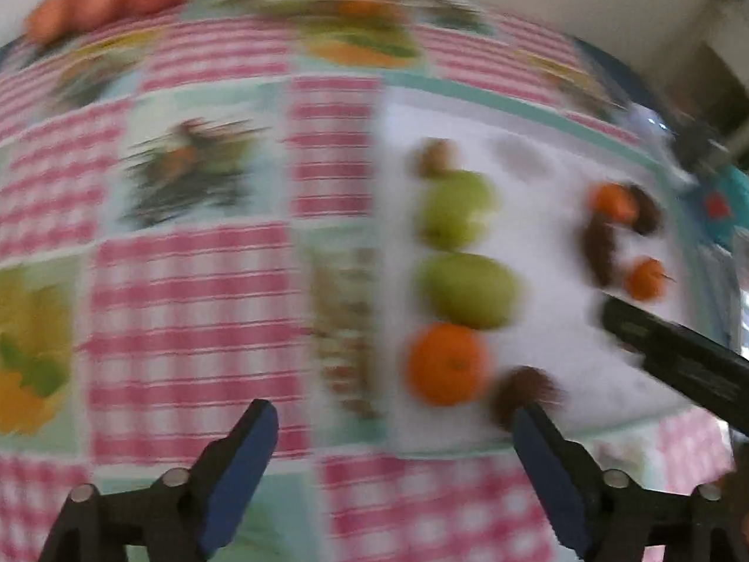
Query: To widen the gap between the dark brown scaly fruit at pixel 599,245 and the orange at pixel 446,370 by moving only the orange at pixel 446,370, should it be shoved left or right in the image?
Options: left | right
Result: left
Query: If the dark brown scaly fruit at pixel 599,245 slid into the orange at pixel 446,370, which way would the orange at pixel 446,370 get knocked from the camera's view, right or left?
Options: left | right
Result: left
